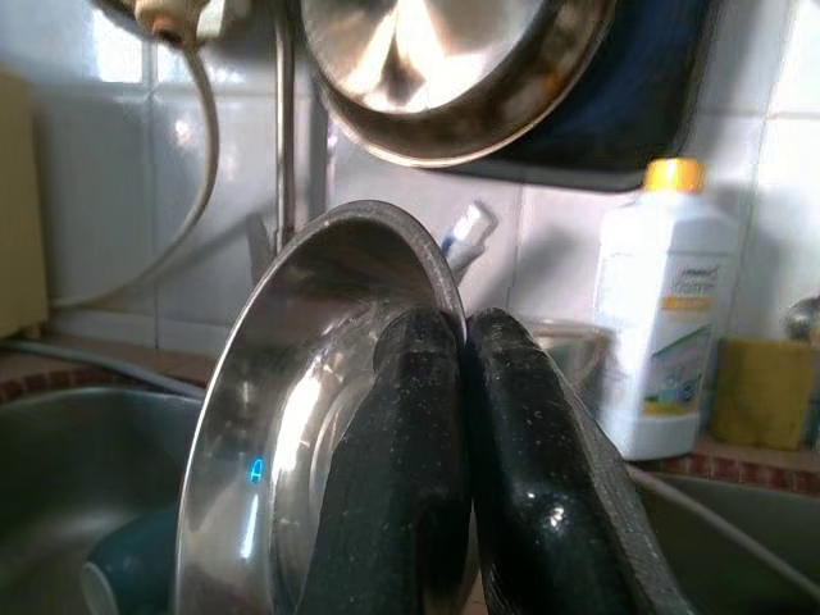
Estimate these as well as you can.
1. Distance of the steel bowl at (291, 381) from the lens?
20.6 cm
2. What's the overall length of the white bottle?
22.3 cm
